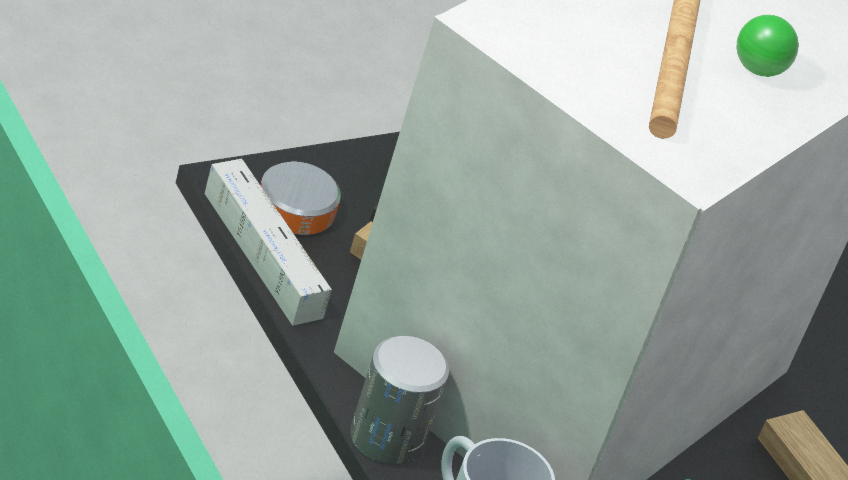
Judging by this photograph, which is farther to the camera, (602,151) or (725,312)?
(725,312)

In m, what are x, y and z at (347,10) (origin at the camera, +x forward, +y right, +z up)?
(4.267, -0.126, 0.379)

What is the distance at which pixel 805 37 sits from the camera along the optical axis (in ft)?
7.99

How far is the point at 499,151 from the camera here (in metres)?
2.33

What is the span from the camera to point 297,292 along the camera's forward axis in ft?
8.49

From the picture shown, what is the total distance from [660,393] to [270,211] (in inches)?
18.93

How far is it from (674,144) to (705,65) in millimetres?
131

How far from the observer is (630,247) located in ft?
7.46

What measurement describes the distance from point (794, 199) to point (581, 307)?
22.7cm

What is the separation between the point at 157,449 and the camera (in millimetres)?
1961

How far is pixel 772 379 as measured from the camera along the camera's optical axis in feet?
8.90

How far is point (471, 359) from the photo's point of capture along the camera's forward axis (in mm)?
2467

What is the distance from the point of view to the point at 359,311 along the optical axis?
8.353 feet

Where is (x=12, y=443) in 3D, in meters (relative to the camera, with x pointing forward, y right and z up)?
(2.244, -0.357, -0.177)

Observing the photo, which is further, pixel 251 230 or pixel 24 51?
pixel 24 51

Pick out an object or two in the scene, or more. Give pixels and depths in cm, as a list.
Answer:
- box (267, 242): 262.9 cm

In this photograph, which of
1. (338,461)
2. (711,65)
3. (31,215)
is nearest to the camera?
(31,215)

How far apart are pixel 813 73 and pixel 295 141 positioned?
1686 millimetres
